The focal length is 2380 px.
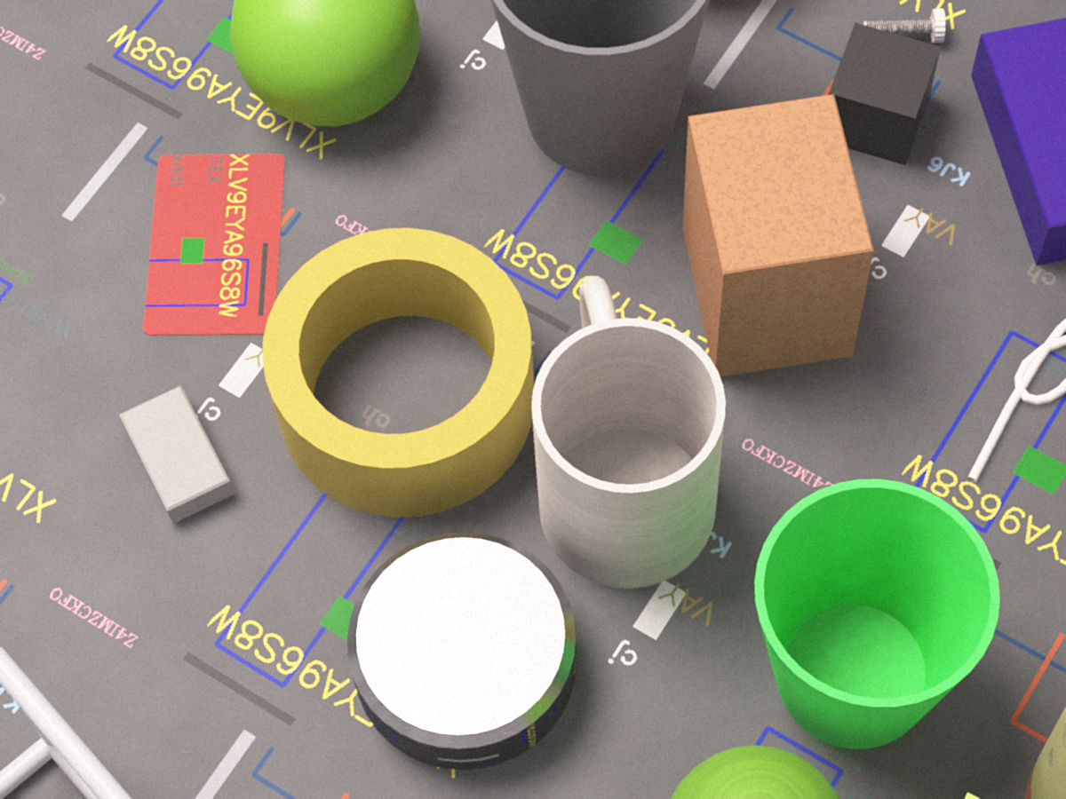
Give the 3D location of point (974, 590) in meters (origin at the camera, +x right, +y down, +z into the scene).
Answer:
(0.156, 0.068, 0.842)

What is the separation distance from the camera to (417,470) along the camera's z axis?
2.955 feet

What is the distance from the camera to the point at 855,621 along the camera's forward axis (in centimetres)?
91.0

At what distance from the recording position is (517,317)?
922 mm

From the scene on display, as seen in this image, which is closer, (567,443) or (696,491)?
(696,491)

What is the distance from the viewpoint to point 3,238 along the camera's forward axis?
3.281ft

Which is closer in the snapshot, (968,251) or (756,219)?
(756,219)

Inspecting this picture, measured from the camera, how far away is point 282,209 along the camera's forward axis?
1.002 m

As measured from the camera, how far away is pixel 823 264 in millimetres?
888

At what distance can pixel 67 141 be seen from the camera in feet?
3.346

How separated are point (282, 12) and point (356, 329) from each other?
0.132m

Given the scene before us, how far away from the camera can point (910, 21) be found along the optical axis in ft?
3.351

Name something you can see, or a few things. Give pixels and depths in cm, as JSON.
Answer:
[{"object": "box", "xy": [775, 234], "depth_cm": 88.8}, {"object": "block", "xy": [883, 90], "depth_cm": 97.5}]

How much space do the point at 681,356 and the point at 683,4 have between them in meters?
0.172

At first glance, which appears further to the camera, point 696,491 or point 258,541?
point 258,541

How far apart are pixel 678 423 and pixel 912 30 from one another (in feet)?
0.723

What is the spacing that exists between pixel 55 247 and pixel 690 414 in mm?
283

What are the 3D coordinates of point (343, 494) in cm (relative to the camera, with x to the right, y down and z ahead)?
(-7.4, 3.7, 93.3)
